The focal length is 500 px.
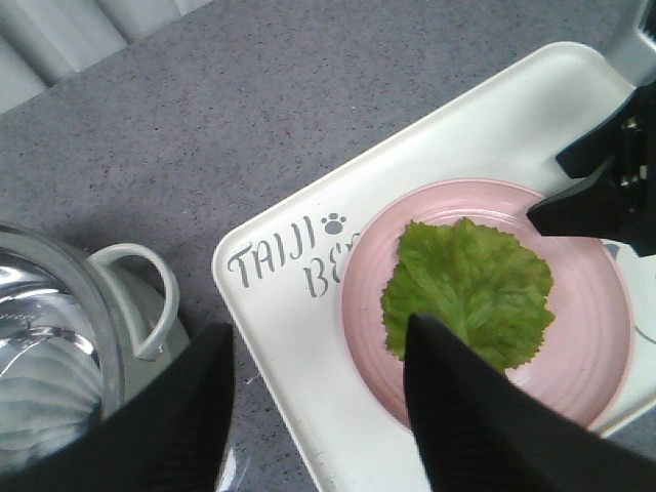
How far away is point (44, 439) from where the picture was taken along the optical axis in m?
0.36

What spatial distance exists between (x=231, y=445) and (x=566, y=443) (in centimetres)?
33.7

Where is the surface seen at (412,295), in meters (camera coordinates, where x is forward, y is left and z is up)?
(0.370, -0.070, -0.052)

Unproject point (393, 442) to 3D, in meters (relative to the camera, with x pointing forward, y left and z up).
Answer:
(0.353, -0.053, -0.150)

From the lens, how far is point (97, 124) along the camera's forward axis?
1.594 feet

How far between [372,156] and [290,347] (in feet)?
0.56

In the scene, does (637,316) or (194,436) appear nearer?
(194,436)

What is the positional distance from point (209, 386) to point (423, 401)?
0.144ft

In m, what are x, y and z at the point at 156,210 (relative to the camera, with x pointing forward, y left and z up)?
(0.444, 0.140, 0.013)

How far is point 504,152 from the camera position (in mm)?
418

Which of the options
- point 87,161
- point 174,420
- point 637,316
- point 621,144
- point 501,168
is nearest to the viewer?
point 174,420

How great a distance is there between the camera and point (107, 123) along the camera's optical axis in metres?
0.48

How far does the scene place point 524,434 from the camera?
0.07m

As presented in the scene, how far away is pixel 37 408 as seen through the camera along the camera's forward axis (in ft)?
1.21

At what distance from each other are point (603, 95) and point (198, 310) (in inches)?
14.74

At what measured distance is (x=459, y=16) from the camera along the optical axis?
473mm

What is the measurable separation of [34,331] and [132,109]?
22.1 cm

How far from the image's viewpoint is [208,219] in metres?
0.43

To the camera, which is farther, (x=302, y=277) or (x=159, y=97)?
(x=159, y=97)

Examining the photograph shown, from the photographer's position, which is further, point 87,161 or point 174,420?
point 87,161

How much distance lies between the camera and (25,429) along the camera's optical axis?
0.36m

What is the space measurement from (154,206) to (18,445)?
204 mm

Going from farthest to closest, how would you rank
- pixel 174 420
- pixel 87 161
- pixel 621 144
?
pixel 87 161
pixel 621 144
pixel 174 420
